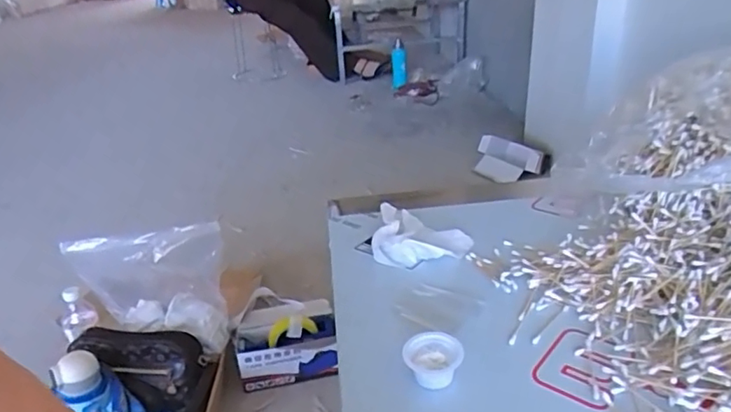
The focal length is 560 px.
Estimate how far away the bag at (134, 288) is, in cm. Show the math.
Edges: (59, 249), (223, 249)
True span ≈ 32.6 cm
Span in the image = 223 - 59 = 164 px
Distance from the camera = focal length × true span / span in the image = 560 × 32.6 / 164 = 111.3 cm
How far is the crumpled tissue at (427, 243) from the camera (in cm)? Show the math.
Edges: (380, 209), (473, 244)
True span ≈ 13.1 cm
Span in the image = √((473 - 380)² + (244 - 209)²) = 99 px
Distance from the camera = focal length × true span / span in the image = 560 × 13.1 / 99 = 74.1 cm
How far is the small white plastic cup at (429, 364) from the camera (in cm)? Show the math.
Edges: (401, 355), (464, 355)
True span ≈ 5.8 cm
Span in the image = 464 - 401 = 63 px
Distance from the camera = focal length × true span / span in the image = 560 × 5.8 / 63 = 51.6 cm
